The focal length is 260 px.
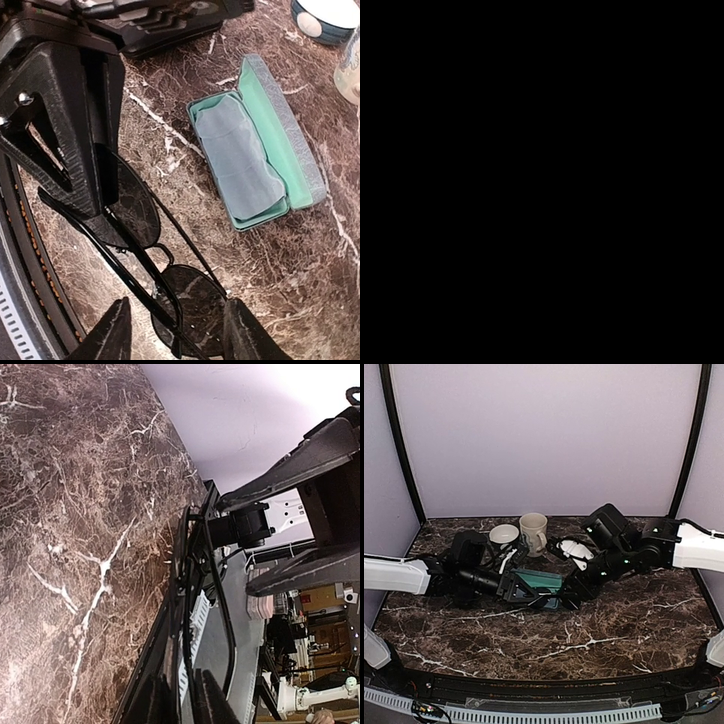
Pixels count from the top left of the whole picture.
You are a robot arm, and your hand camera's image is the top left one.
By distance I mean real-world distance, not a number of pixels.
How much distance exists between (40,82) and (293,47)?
36.7cm

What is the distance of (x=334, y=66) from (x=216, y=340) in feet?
1.27

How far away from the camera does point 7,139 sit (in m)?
0.10

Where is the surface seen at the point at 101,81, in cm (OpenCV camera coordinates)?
(-4.0, -5.0, 12.0)

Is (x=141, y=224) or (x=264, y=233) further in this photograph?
(x=264, y=233)

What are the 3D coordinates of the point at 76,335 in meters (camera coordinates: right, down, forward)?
(-0.129, 0.195, 0.264)

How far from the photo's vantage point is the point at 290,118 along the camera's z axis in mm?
212

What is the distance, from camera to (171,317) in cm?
11.8

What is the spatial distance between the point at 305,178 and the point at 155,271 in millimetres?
151

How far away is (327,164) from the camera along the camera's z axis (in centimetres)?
28.3

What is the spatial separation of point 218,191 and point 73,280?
20.4 cm

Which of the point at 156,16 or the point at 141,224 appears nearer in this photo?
the point at 156,16

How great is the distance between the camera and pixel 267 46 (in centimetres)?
33.0

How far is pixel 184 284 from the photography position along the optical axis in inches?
4.68

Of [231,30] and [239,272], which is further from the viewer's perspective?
[231,30]

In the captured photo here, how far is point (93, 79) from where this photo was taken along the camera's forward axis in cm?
12.0

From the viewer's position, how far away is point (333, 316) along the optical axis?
9.42 inches
